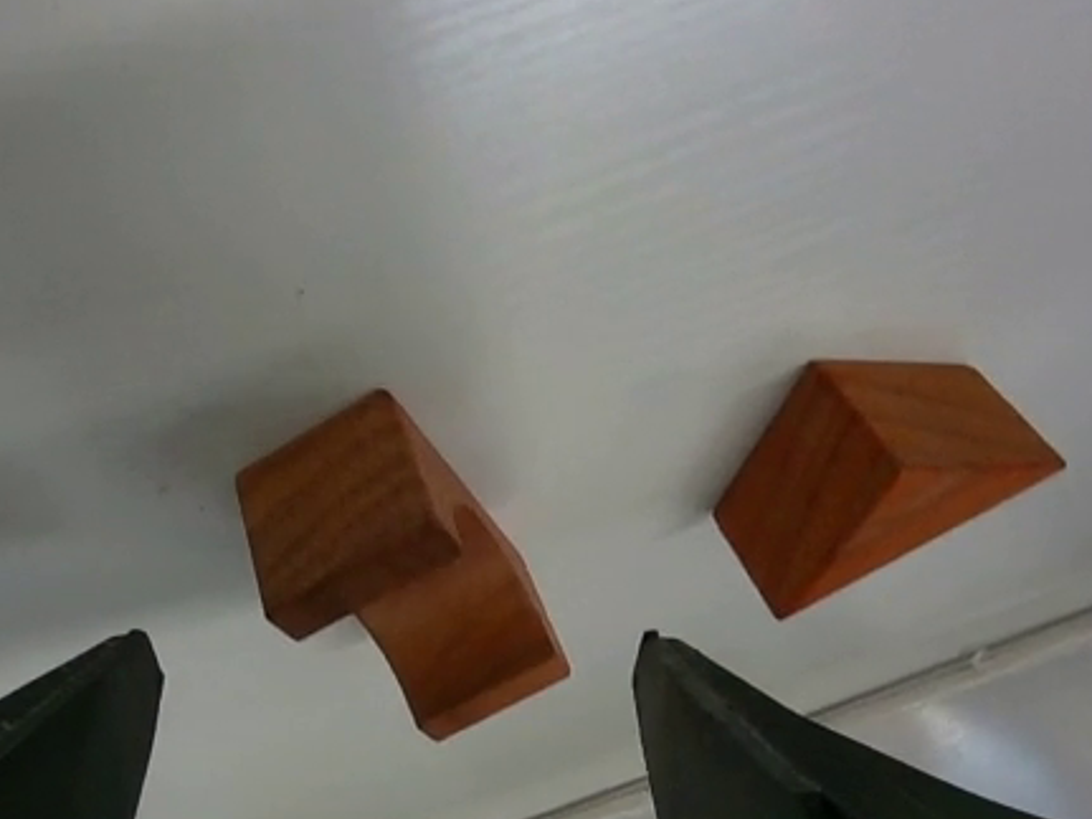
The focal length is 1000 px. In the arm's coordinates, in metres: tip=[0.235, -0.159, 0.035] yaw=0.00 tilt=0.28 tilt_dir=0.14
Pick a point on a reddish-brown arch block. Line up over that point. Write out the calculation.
Reddish-brown arch block: pixel (396, 561)
Where the gripper would land: (339, 495)
Offset right in the picture ≈ 0.003 m
Offset up in the picture ≈ 0.014 m, ignoring height (the point only appears below the landing spot because of the viewpoint)
Picture right, in the arm's axes = (cos(yaw), sin(yaw)) = (cos(0.00), sin(0.00)) = (1.000, 0.000)
Picture up, in the arm's axes = (-sin(yaw), cos(yaw)) = (0.000, 1.000)
Move = offset right × picture right + offset up × picture up = 0.003 × (1.000, 0.000) + 0.014 × (0.000, 1.000) = (0.003, 0.014) m
Goal = tip + move = (0.235, -0.159) + (0.003, 0.014) = (0.238, -0.145) m
Distance to move = √(0.003² + 0.014²) = 0.014 m
Lined up to begin with (within 0.02 m)? 0.014 < 0.02, so yes
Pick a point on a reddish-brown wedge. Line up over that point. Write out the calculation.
Reddish-brown wedge: pixel (882, 480)
Where the gripper would land: (339, 495)
Offset right in the picture ≈ 0.089 m
Offset up in the picture ≈ 0.003 m
Picture right, in the arm's axes = (cos(yaw), sin(yaw)) = (cos(0.00), sin(0.00)) = (1.000, 0.000)
Picture up, in the arm's axes = (-sin(yaw), cos(yaw)) = (0.000, 1.000)
Move = offset right × picture right + offset up × picture up = 0.089 × (1.000, 0.000) + 0.003 × (0.000, 1.000) = (0.089, 0.003) m
Goal = tip + move = (0.235, -0.159) + (0.089, 0.003) = (0.324, -0.156) m
Distance to move = √(0.089² + 0.003²) = 0.089 m
Lined up to begin with (within 0.02 m)? 0.089 ≥ 0.02, so no
